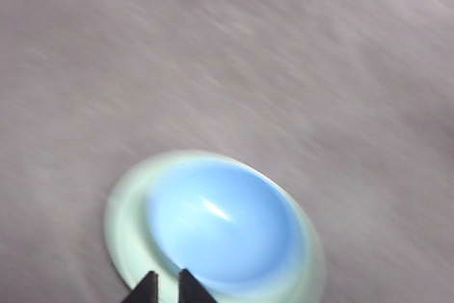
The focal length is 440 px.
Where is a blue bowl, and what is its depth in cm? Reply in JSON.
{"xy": [223, 221], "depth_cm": 45.6}
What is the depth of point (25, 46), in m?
0.615
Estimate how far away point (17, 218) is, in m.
0.435
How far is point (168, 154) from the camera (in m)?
0.517
